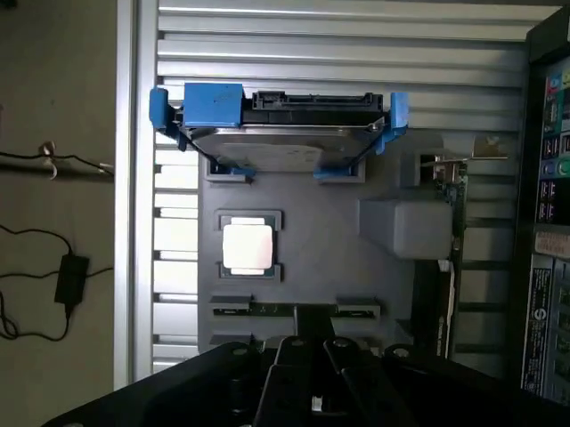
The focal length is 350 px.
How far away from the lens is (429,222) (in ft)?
0.562

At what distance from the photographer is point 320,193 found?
30.9cm

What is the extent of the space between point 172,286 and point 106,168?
3.400ft

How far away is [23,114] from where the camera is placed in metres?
1.220

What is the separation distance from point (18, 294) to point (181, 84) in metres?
1.317

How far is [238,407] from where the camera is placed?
98mm

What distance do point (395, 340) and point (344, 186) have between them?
5.72 inches

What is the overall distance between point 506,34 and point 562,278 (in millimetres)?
218

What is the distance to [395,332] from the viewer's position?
0.311 meters

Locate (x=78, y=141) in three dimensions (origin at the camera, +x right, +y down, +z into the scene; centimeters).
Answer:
(-71.6, -26.5, 121.1)

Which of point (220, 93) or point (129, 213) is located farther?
point (129, 213)

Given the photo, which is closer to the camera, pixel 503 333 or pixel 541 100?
pixel 541 100

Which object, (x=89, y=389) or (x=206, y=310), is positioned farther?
(x=89, y=389)

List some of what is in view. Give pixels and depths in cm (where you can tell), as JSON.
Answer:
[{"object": "ram", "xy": [294, 309]}, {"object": "grey fixture", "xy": [356, 266], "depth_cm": 31.1}, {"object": "square processor chip", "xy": [249, 247], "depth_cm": 29.9}]

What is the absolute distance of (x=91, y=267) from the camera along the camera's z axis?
3.998 feet

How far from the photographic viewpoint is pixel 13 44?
47.86 inches

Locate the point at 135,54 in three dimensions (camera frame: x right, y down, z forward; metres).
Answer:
(-0.138, -0.152, 0.323)

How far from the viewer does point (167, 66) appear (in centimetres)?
32.0
